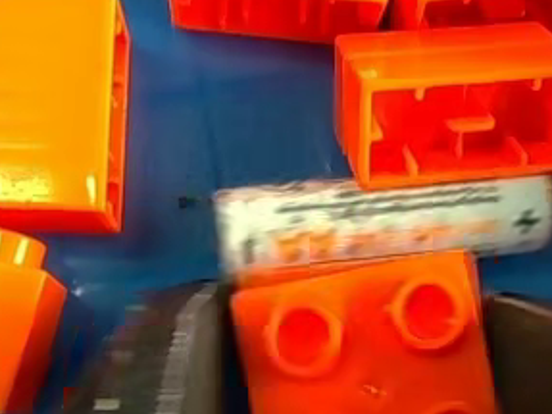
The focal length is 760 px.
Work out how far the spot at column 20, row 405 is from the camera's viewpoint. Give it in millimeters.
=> 95mm.
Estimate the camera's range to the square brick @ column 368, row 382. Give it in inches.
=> 3.7in.
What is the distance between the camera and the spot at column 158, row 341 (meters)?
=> 0.088m.
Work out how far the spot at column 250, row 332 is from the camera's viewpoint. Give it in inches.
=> 3.9in.
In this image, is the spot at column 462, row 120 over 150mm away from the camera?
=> No.
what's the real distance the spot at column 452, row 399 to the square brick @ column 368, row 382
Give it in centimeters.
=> 1.1cm.
